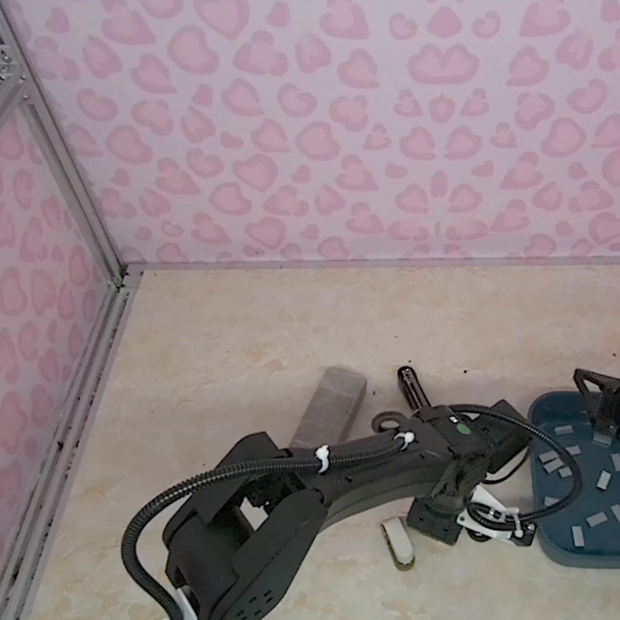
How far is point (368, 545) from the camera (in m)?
0.905
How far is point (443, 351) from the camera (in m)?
1.114
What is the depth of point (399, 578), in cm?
87.4
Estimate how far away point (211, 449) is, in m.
1.002
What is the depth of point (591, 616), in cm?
84.5
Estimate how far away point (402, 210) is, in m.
1.189
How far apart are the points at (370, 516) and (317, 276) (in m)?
0.470
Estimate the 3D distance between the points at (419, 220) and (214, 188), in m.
0.355
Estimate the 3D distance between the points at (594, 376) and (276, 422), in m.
0.504
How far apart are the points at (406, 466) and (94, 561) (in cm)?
53.6
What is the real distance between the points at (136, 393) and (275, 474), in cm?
61.7
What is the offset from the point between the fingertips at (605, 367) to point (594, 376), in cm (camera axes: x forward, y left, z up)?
-6.0, 3.0, -0.6
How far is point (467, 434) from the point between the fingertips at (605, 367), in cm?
23.0
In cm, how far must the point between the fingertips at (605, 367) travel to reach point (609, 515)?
23.6
